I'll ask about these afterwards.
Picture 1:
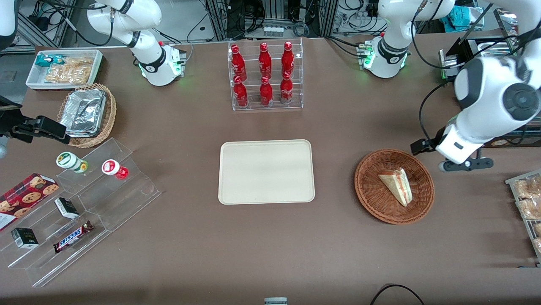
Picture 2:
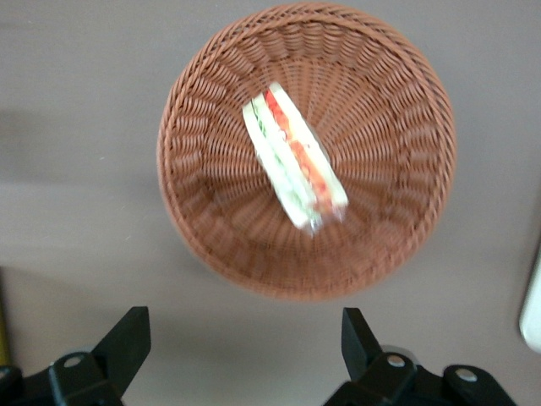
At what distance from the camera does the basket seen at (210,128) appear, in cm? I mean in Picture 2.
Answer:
35.7
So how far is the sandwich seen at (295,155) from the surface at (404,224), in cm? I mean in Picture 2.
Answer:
15.5
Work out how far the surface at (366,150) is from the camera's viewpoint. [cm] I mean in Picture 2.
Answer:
35.5
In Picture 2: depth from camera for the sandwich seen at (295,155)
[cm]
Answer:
27.6
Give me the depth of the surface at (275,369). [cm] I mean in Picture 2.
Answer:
44.9
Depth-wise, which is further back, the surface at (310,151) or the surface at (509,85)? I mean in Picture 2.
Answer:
surface at (509,85)
